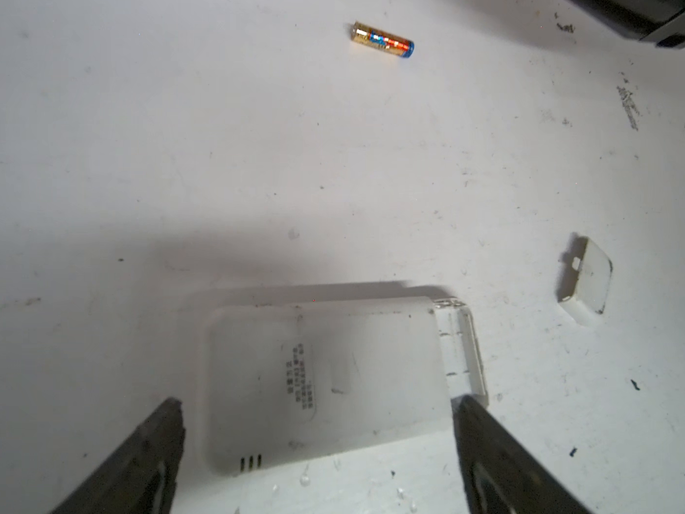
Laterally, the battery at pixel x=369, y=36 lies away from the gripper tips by 3.6 cm right.
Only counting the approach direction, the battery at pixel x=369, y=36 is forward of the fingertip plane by 17.5 cm.
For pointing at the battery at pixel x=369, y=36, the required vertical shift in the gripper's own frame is up.
